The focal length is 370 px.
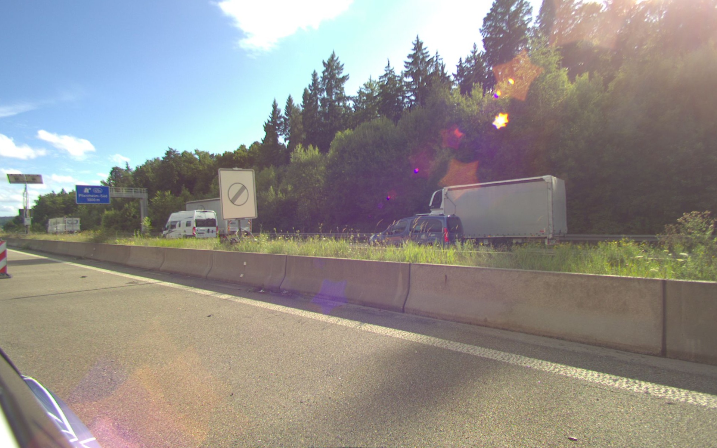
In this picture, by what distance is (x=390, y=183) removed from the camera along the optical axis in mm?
31789

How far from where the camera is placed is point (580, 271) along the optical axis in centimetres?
525

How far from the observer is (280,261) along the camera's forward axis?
29.7ft

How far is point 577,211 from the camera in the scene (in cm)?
1490

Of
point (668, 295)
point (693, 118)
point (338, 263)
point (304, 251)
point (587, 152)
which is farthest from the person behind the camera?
point (587, 152)

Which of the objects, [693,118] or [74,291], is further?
[693,118]

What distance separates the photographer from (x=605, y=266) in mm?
5020

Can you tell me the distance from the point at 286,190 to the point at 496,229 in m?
34.1

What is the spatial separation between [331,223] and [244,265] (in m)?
29.5

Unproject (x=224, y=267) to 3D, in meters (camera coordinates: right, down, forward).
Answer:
(-3.83, 1.28, 11.11)

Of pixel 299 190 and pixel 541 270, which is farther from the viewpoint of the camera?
pixel 299 190

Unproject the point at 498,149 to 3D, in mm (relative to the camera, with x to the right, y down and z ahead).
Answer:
(10055, -4890, 25739)

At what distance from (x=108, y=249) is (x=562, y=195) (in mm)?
20541

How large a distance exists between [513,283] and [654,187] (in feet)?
70.3

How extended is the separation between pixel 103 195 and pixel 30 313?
6786 centimetres

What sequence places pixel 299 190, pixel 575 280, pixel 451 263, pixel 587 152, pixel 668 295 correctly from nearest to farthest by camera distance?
1. pixel 668 295
2. pixel 575 280
3. pixel 451 263
4. pixel 587 152
5. pixel 299 190

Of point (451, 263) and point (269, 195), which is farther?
point (269, 195)

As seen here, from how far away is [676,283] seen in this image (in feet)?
14.0

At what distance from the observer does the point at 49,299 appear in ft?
27.0

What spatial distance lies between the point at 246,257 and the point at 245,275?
489 millimetres

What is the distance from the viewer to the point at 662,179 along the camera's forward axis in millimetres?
21189

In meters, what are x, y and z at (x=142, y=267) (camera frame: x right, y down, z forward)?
(-8.15, 1.67, 14.43)

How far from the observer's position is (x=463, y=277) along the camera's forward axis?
5.94 meters
